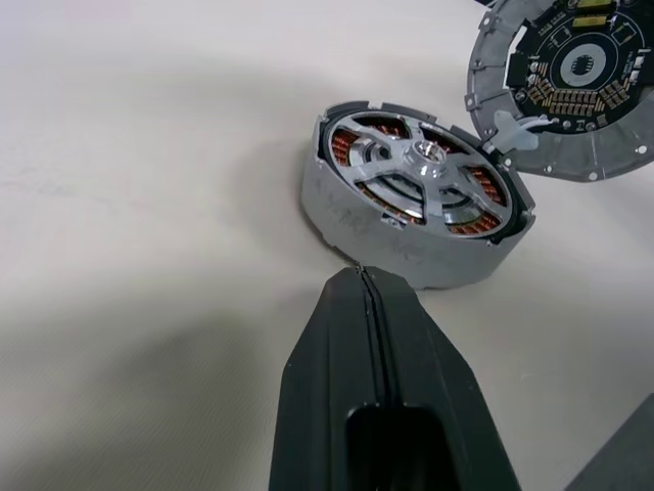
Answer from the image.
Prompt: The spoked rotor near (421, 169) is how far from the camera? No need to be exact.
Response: 15 cm

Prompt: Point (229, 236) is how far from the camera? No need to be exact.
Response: 14 cm

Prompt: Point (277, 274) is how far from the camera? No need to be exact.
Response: 13 cm

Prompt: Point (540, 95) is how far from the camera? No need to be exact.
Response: 16 cm

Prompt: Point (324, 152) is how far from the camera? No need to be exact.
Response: 14 cm

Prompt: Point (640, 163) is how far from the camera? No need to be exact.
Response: 14 cm

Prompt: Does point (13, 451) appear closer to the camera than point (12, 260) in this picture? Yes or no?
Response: yes

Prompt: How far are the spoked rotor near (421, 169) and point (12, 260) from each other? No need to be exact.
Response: 13 cm

